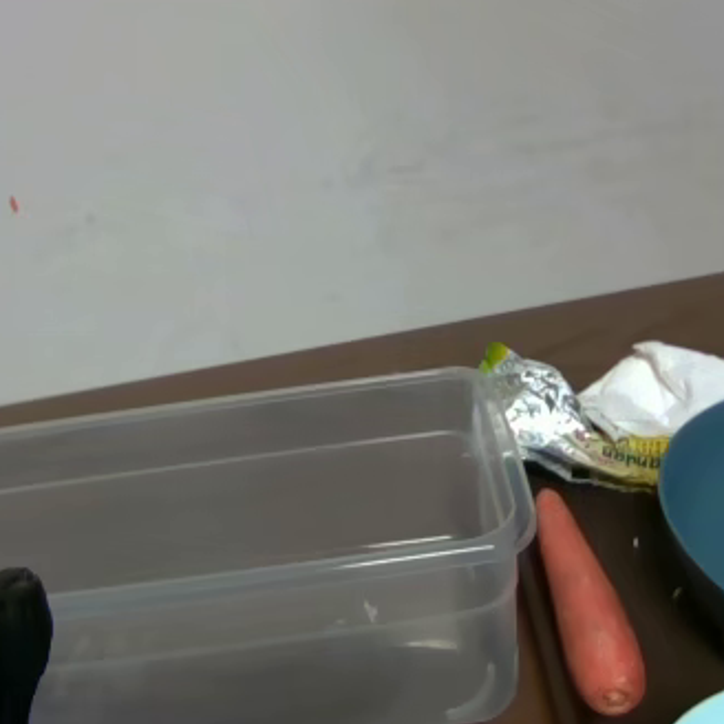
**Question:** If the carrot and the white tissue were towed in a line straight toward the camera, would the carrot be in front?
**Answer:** Yes

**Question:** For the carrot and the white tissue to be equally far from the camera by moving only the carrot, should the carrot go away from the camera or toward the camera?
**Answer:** Away from the camera

